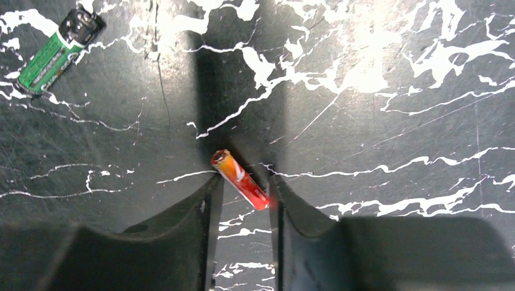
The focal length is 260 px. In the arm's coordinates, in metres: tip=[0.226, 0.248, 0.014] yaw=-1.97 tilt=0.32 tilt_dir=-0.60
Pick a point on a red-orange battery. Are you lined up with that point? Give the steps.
Red-orange battery: at (224, 163)
Spot straight below the gripper: (244, 179)
Error right in the image: about -0.010 m
Error up in the image: about 0.016 m
Image right, in the arm's axes = (cos(yaw), sin(yaw)) = (cos(-1.97), sin(-1.97)) = (-0.389, -0.921)
Image up, in the arm's axes = (-sin(yaw), cos(yaw)) = (0.921, -0.389)
Move = error right * image right + error up * image up = -0.010 * (-0.389, -0.921) + 0.016 * (0.921, -0.389) = (0.019, 0.003) m
Goal = tip + move = (0.226, 0.248) + (0.019, 0.003) = (0.245, 0.251) m
Length of the move = sqrt(0.019^2 + 0.003^2) = 0.019 m
Lined up (within 0.02 m)? 0.019 < 0.02, so yes
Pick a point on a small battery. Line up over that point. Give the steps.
Small battery: at (81, 26)
Spot straight below the gripper: (244, 179)
Error right in the image: about -0.059 m
Error up in the image: about 0.081 m
Image right, in the arm's axes = (cos(yaw), sin(yaw)) = (cos(-1.97), sin(-1.97)) = (-0.389, -0.921)
Image up, in the arm's axes = (-sin(yaw), cos(yaw)) = (0.921, -0.389)
Move = error right * image right + error up * image up = -0.059 * (-0.389, -0.921) + 0.081 * (0.921, -0.389) = (0.098, 0.023) m
Goal = tip + move = (0.226, 0.248) + (0.098, 0.023) = (0.324, 0.271) m
Length of the move = sqrt(0.098^2 + 0.023^2) = 0.101 m
Lined up to begin with (within 0.02 m)? 0.101 >= 0.02, so no
